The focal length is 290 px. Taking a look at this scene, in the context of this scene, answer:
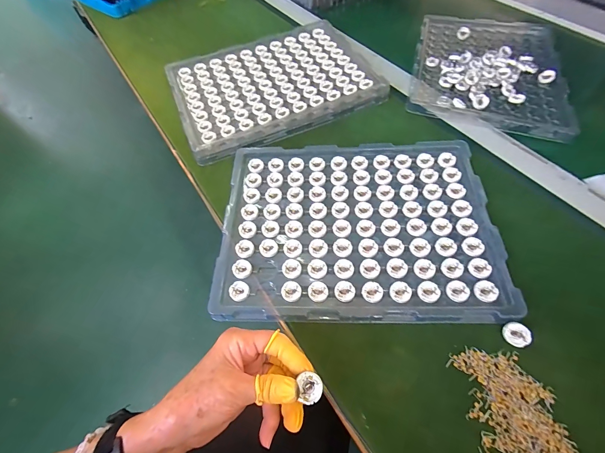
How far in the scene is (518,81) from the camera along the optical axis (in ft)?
1.724

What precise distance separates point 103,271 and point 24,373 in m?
0.408

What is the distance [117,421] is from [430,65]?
0.691 metres

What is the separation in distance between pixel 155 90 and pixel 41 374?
3.669 ft

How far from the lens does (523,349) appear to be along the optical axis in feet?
0.971

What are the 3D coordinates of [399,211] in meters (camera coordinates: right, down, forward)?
(0.130, -0.020, 0.386)

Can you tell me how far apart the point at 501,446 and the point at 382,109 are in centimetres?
47.2

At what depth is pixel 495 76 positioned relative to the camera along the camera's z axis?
0.524m

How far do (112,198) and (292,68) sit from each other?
1135mm

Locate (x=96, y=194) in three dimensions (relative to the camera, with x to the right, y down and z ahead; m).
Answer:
(-0.909, -0.143, 1.270)

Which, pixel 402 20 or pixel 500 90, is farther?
pixel 402 20

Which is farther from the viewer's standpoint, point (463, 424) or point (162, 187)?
point (162, 187)

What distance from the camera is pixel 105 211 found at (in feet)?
4.152

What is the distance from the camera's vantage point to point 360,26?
800 millimetres

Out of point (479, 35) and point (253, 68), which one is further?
point (479, 35)

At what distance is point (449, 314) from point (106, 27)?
3.073ft

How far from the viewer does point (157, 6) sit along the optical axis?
75.3 centimetres

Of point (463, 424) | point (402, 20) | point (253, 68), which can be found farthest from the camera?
point (402, 20)

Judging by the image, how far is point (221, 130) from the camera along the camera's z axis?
1.522ft

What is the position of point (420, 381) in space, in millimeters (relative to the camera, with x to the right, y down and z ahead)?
(119, 157, 290)

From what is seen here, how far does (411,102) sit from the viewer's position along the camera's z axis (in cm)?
48.0

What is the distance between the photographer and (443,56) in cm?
56.3

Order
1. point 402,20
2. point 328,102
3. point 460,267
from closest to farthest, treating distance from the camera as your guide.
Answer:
point 460,267 → point 328,102 → point 402,20
